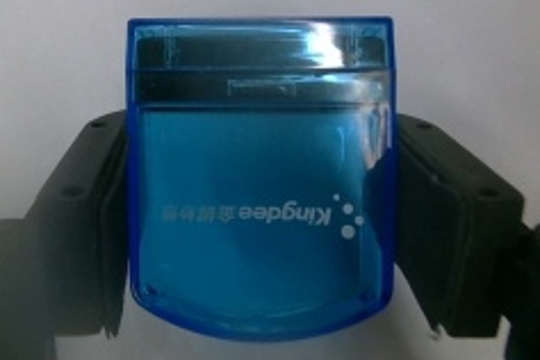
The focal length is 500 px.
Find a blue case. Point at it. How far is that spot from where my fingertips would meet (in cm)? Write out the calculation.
Where the fingertips would meet: at (250, 147), depth ≈ 11.2 cm
Blue case: at (263, 99), depth ≈ 8.4 cm
Ahead = object depth - fingertip depth = 8.4 - 11.2 = -2.8 cm
Right of the fingertips ≈ 0.0 cm
Down from the fingertips ≈ -1.0 cm
Total distance = √(ahead² + right² + down²) = √((-2.8)² + 0.0² + (-1.0)²) = 3.0 cm
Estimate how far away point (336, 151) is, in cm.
8.3
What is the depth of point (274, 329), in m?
0.080
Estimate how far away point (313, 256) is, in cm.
8.1
